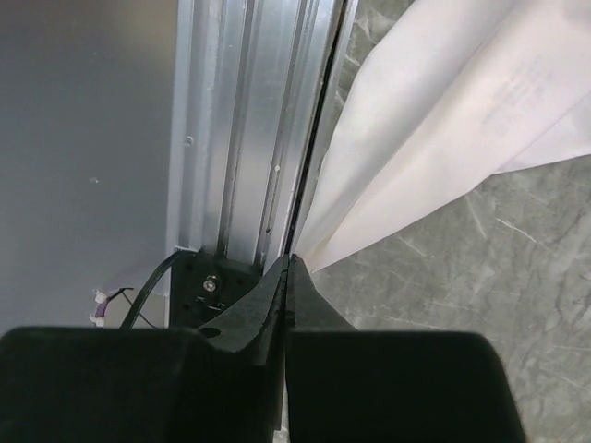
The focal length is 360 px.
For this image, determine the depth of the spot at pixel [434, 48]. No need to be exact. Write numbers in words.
one hundred eighty-five millimetres
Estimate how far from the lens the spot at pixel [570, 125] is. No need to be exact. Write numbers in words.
one hundred ninety-four millimetres
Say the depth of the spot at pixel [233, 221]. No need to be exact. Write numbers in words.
two hundred sixty-three millimetres
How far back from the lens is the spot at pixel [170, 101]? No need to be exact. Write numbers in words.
two hundred thirty millimetres
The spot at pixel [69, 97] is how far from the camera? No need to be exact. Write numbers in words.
two hundred thirty-eight millimetres
